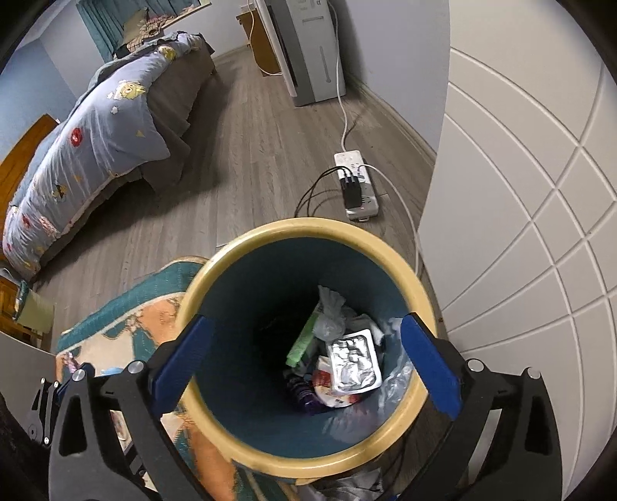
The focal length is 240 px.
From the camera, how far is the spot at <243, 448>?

6.2 inches

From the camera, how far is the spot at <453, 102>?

7.4 inches

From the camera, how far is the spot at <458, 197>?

10.1 inches

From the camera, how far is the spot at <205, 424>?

6.7 inches

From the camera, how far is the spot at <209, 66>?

57.6 inches

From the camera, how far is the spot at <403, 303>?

8.1 inches

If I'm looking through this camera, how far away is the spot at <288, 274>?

12.3 inches

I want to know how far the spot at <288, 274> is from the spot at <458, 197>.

9.8 inches

